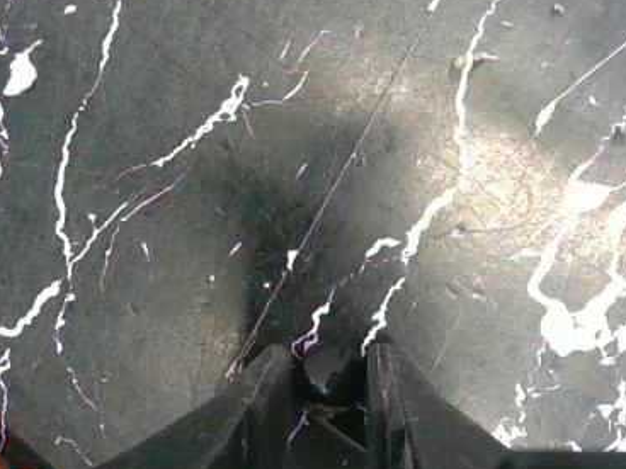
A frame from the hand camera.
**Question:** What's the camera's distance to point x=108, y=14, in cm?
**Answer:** approx. 14.7 centimetres

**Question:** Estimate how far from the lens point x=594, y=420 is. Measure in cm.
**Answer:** approx. 14.9 centimetres

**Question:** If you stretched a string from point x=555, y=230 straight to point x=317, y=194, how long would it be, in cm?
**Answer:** approx. 5.3 centimetres

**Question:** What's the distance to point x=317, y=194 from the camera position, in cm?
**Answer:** approx. 14.8 centimetres

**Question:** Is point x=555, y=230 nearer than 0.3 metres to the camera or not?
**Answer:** yes

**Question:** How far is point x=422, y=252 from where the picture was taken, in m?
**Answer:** approx. 0.148 metres

